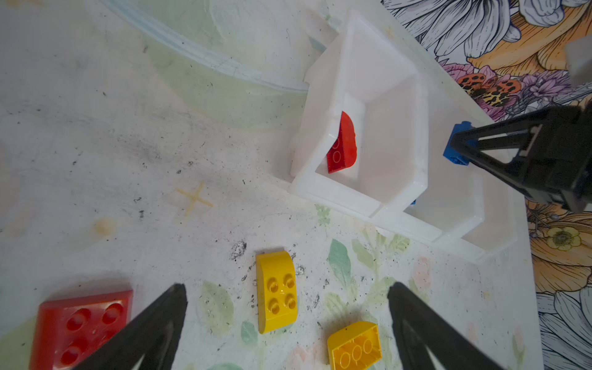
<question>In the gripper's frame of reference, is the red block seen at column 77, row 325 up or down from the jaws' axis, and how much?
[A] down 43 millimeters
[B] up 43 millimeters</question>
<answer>[A] down 43 millimeters</answer>
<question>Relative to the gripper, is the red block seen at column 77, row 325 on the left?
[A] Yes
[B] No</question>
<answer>[A] Yes</answer>
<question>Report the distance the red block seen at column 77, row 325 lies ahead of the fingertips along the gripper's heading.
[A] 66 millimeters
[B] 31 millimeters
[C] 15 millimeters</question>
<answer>[C] 15 millimeters</answer>
